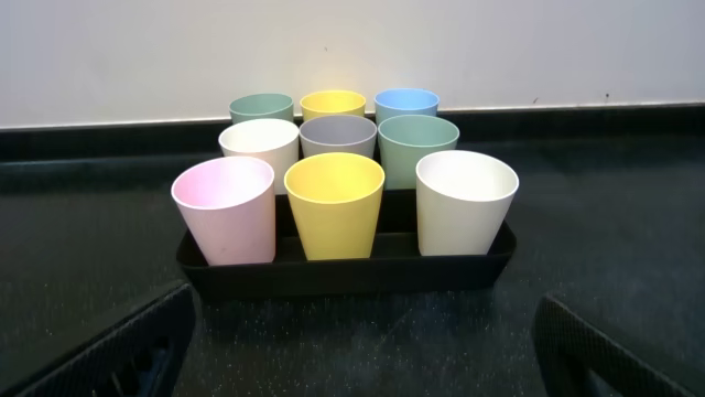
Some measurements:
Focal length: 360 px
(1) please estimate depth for the spot at [353, 82]
Use centimeters. Return JSON.
Solution: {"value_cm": 47.1}
(2) Pick the nearer of the spot at [281, 172] and the spot at [255, 27]. Return JSON.
Solution: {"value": "spot at [281, 172]"}
(3) Tell me the distance from the viewpoint to the spot at [116, 32]. Use centimeters. Return JSON.
Solution: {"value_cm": 42.9}
(4) how far away is the spot at [297, 54] from the camera in this shot
Use centimeters. Return JSON.
Solution: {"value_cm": 45.0}
(5) the depth at the spot at [169, 340]? Use centimeters. Return JSON.
Solution: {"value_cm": 8.5}
(6) Is the spot at [652, 133] out past 130 cm from the camera? Return JSON.
Solution: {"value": false}
